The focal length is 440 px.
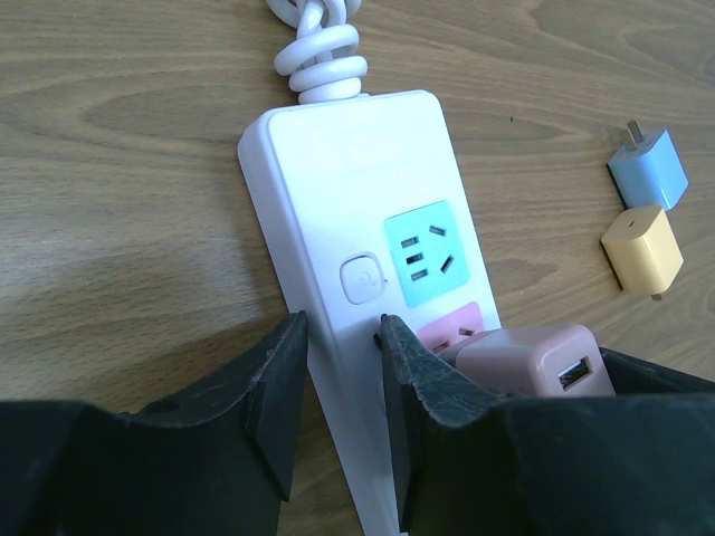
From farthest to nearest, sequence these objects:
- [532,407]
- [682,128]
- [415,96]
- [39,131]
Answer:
[682,128] → [415,96] → [39,131] → [532,407]

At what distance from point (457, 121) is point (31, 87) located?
173mm

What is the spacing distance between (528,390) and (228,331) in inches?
3.90

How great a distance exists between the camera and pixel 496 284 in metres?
0.226

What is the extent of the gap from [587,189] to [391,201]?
0.182 meters

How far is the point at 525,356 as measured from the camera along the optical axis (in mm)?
110

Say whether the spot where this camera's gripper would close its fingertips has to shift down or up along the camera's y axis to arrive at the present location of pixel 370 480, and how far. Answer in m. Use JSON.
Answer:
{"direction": "down", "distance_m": 0.056}

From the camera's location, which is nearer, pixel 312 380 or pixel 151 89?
pixel 151 89

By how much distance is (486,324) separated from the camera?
0.579ft

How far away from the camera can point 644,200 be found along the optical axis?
28.1cm

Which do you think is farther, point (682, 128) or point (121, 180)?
point (682, 128)

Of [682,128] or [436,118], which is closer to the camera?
[436,118]

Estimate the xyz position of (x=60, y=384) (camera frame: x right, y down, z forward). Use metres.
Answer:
(-0.087, 0.032, 0.126)

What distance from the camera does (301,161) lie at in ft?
0.454

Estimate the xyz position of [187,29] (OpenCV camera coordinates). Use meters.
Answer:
(-0.061, -0.086, 0.152)

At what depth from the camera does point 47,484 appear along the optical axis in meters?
0.031

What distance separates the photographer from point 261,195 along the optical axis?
14.6 cm

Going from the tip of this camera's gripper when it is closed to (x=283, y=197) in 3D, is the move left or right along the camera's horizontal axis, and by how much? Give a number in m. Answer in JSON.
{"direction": "left", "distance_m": 0.018}

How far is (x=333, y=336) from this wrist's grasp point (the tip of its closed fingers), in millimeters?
10

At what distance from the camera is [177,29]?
150 millimetres

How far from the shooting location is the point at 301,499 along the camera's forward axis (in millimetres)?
162

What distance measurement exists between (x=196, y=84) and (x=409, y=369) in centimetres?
12.5

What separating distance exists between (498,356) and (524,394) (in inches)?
0.46

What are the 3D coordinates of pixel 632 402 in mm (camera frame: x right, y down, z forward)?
(21, 10, 34)

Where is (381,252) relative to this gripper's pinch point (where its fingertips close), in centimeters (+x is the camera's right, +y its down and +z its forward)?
(1.3, -2.4, 0.1)

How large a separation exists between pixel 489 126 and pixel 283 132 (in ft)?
0.450

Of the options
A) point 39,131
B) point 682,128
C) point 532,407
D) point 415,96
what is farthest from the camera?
point 682,128
